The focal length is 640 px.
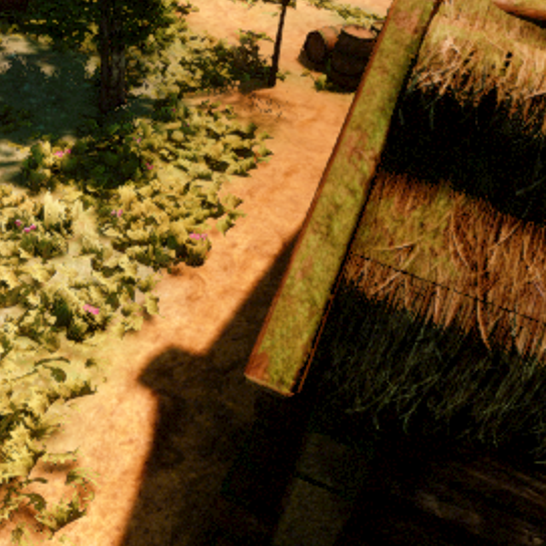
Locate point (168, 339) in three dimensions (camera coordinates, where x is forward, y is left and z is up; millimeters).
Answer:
(6517, 990, -571)

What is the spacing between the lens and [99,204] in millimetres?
7773

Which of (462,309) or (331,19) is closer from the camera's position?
(462,309)

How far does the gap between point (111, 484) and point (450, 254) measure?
4.00m

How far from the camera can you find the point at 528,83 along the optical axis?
214cm

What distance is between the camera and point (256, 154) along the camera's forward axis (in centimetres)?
917

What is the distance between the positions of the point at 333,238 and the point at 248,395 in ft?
13.8

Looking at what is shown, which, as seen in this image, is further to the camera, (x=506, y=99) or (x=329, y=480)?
(x=329, y=480)

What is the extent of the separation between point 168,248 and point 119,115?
11.4ft

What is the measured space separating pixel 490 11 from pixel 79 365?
4942 millimetres

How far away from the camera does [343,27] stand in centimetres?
1082

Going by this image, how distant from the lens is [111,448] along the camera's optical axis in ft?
18.5

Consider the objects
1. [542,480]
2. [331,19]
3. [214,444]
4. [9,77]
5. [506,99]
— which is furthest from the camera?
[331,19]

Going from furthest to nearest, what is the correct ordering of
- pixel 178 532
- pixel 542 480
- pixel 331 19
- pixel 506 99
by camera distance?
pixel 331 19, pixel 178 532, pixel 542 480, pixel 506 99

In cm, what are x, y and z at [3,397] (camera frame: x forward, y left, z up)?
(569, 218, -94)

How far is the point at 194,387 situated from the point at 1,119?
5.21 meters

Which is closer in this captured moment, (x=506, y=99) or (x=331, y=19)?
(x=506, y=99)

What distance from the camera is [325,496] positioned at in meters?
3.28

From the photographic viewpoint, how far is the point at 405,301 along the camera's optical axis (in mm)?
2275

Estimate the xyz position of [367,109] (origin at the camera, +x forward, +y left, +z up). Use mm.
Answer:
(2281, -350, 606)

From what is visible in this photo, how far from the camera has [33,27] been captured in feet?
29.0

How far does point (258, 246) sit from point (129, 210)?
1585 millimetres

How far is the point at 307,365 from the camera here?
2.20m
